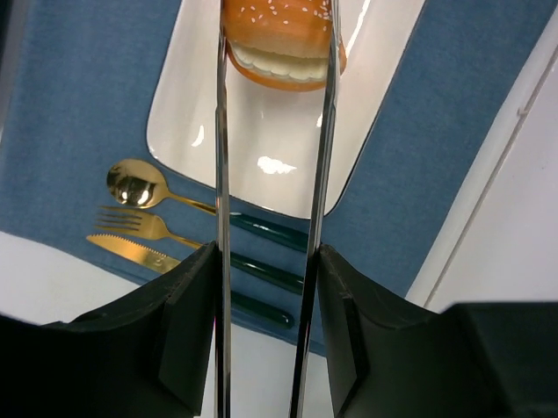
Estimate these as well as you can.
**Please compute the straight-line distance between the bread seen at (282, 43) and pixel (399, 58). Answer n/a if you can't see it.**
104 millimetres

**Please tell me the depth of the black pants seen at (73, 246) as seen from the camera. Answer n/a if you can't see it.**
n/a

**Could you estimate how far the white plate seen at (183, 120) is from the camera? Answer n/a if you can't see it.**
253 millimetres

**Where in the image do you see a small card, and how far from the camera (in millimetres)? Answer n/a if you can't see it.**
n/a

